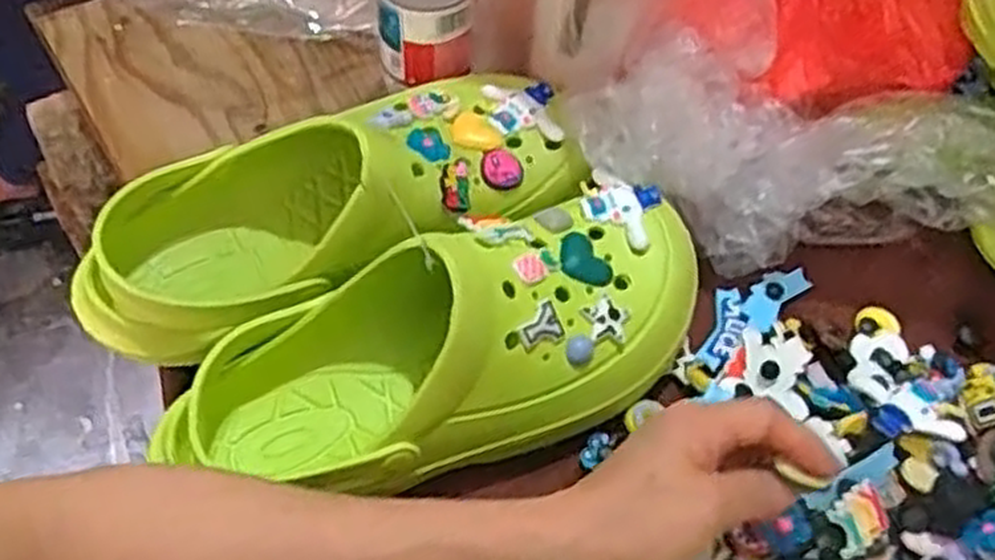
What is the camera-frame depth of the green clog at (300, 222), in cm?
49.8
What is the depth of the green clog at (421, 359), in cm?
44.8
